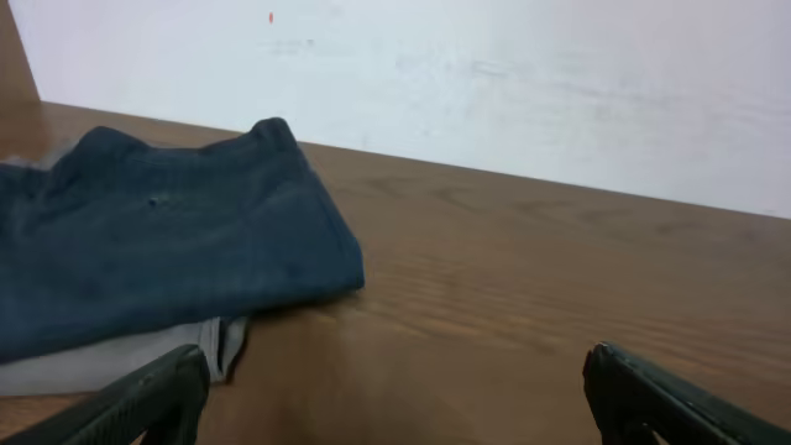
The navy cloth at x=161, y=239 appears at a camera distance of 27.8 cm.
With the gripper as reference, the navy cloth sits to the left.
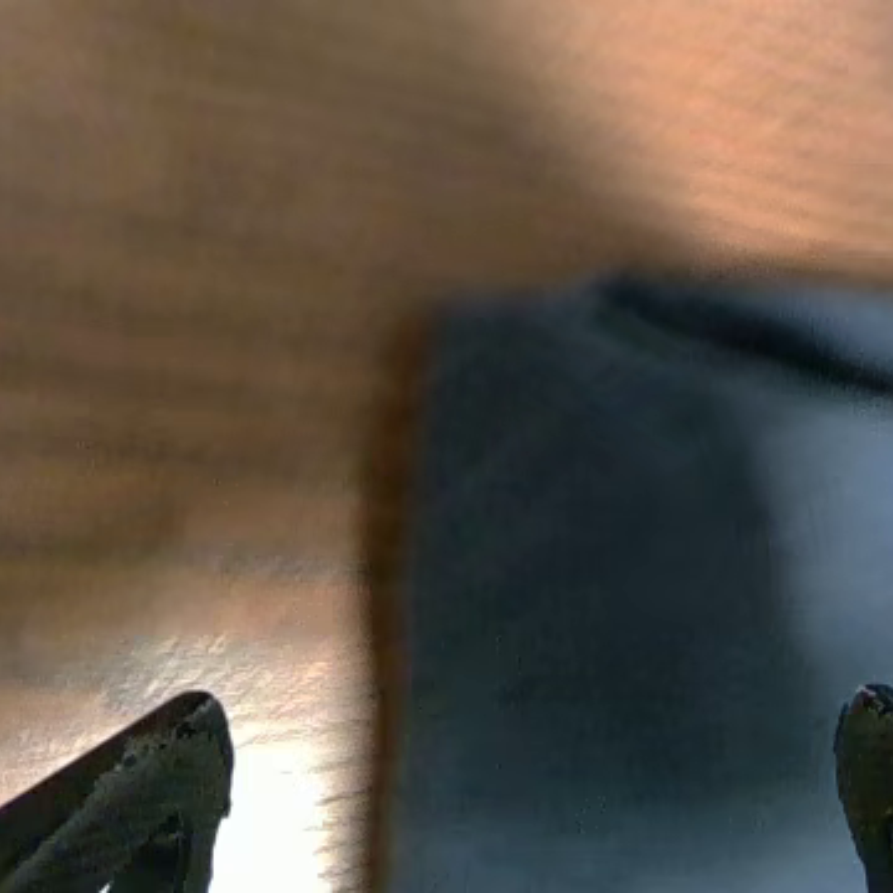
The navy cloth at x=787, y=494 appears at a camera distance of 17.4 cm.
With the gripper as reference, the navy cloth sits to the right.
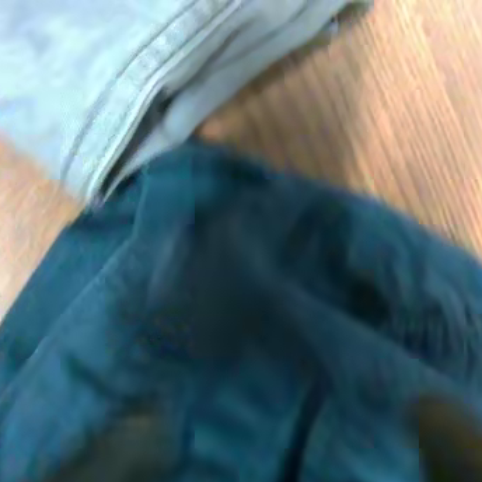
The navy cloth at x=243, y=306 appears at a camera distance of 17.6 cm.
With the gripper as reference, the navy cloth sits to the left.
